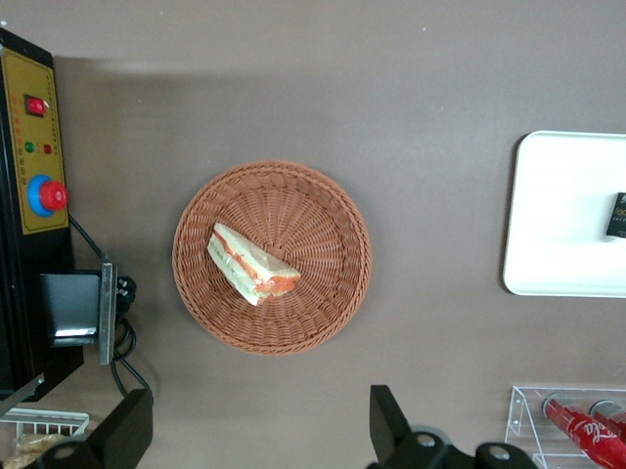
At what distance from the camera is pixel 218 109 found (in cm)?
58.1

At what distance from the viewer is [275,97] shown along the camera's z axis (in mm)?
580

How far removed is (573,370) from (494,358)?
0.143 m

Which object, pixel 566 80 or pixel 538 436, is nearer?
pixel 566 80

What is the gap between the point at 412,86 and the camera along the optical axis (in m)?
0.583

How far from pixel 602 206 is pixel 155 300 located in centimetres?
74.5

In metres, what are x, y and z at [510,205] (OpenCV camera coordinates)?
(0.315, -0.055, 0.611)

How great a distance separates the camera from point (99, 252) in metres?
0.596

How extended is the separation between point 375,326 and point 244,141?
0.368 metres

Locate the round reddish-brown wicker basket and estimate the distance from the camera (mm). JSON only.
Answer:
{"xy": [333, 205], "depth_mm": 573}

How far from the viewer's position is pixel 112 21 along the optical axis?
1.837ft

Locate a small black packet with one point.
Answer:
[616, 216]

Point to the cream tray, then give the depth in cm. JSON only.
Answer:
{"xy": [558, 216], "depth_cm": 61.5}

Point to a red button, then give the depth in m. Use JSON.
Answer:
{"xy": [55, 195], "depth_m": 0.529}

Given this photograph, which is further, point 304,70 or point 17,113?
point 304,70

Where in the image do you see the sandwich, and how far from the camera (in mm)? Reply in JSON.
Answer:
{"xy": [249, 267], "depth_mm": 535}

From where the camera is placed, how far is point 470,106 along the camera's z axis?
0.590 m

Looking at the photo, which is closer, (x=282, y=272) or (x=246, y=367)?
(x=282, y=272)

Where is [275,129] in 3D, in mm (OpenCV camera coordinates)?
(-63, -171, 587)

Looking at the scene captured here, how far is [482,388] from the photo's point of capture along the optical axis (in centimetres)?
65.2

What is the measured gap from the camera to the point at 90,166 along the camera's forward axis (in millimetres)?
586

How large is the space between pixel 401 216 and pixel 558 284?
11.47 inches
